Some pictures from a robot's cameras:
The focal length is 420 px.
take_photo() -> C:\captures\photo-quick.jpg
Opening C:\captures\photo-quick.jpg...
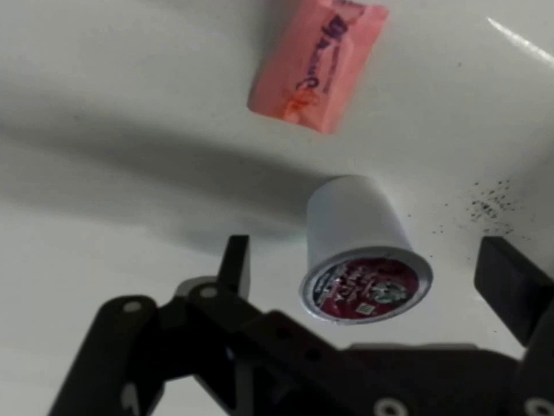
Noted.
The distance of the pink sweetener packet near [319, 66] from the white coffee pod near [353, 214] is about 0.057 meters.
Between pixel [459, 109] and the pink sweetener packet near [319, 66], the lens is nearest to the pink sweetener packet near [319, 66].
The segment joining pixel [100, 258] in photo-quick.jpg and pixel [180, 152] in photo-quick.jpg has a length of 0.079 meters.
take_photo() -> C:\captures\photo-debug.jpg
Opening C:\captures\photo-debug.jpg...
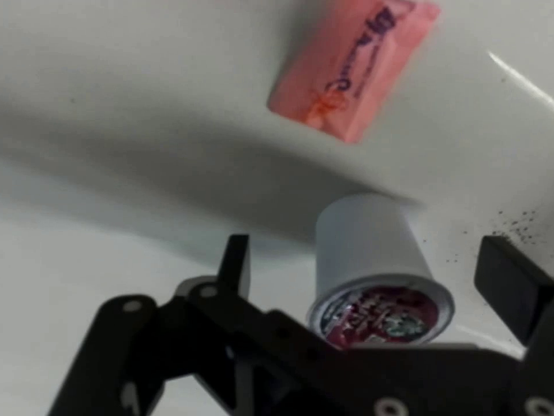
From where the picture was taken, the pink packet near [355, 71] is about 0.120 meters away.
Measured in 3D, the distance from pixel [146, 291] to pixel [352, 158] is 0.118 meters.
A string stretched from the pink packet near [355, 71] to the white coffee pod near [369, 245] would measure 0.056 meters.
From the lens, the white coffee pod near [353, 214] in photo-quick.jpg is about 0.160 meters away.
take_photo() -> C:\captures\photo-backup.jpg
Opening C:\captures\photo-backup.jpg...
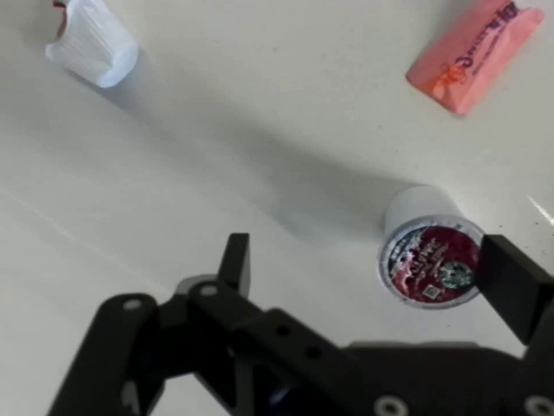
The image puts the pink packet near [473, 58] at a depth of 0.179 meters.
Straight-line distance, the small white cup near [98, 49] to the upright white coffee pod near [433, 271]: 0.179 meters.
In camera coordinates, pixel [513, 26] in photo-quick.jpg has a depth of 0.135 meters.
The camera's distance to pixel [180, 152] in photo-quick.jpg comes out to 0.164 meters.
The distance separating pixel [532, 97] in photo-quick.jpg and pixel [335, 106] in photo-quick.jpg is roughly 0.074 meters.
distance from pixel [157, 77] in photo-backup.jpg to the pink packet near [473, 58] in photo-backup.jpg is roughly 0.146 meters
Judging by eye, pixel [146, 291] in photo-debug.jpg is 0.202 meters from the camera.
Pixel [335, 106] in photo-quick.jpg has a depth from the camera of 0.147 meters.
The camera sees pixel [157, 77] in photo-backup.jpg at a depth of 0.211 meters.
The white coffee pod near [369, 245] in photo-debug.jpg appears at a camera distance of 0.140 meters.
